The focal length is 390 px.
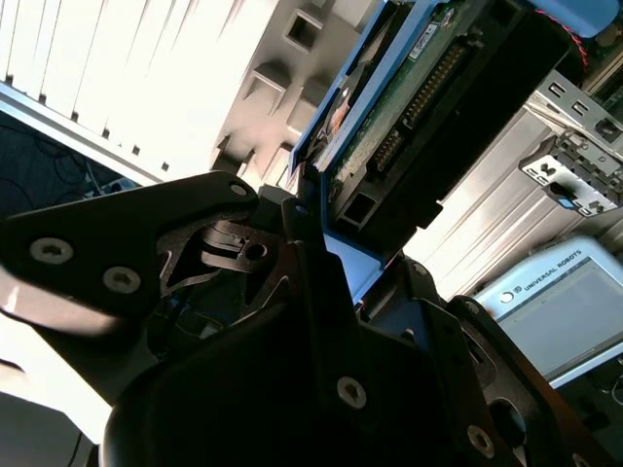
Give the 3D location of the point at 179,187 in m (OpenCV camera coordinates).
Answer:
(-0.033, -0.011, 0.099)

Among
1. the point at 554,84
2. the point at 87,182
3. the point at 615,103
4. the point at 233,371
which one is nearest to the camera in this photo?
the point at 233,371

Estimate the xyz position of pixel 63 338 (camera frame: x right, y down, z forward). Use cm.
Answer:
(-4.2, 1.8, 6.6)

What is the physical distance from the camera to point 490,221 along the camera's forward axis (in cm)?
49.8

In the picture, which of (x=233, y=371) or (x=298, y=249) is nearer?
(x=233, y=371)

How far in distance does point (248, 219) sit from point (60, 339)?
57 millimetres

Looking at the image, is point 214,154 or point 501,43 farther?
point 214,154

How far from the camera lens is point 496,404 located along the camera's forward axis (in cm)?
10.6

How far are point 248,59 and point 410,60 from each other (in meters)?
0.337

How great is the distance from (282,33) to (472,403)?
14.35 inches

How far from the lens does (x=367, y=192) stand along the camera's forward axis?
0.122 m

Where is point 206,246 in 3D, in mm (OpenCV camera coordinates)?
(-29, 4, 107)

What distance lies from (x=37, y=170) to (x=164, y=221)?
1.656 metres

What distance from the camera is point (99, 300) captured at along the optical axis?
0.064 m

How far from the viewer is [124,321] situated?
0.065 m

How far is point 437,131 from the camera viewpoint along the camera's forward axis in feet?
0.362

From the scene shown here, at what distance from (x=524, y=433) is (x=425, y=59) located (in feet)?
0.342

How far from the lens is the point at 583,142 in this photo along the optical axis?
12.34 inches

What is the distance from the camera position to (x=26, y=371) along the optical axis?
7.1 centimetres

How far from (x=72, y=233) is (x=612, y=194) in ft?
1.323

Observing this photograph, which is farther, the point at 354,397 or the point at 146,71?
the point at 146,71

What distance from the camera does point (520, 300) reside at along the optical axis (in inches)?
20.19

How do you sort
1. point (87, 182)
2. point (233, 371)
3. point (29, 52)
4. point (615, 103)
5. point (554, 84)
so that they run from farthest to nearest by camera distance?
point (87, 182) > point (29, 52) > point (615, 103) > point (554, 84) > point (233, 371)
